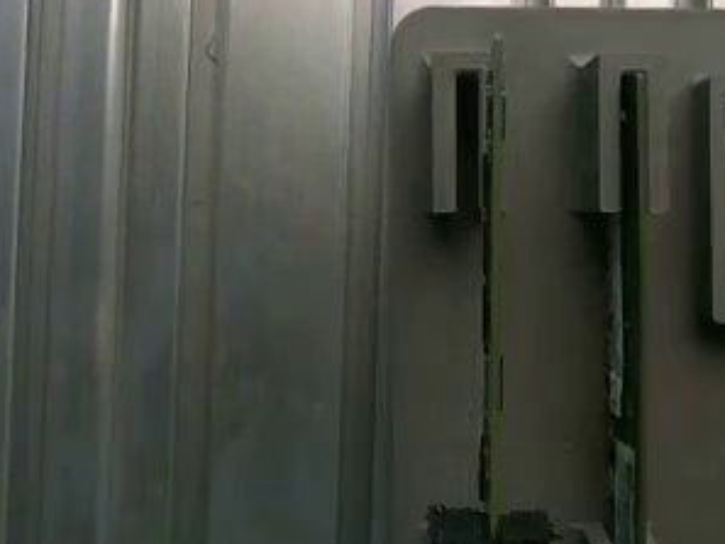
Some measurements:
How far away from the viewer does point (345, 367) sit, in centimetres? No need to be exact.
24 centimetres.
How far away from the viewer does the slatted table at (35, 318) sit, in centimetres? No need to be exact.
24 centimetres.
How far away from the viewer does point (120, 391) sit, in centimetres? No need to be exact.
24 centimetres.
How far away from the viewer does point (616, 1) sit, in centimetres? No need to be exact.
23 centimetres.
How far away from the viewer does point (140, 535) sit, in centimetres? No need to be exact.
24 centimetres.
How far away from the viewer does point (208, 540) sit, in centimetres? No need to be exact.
24 centimetres.
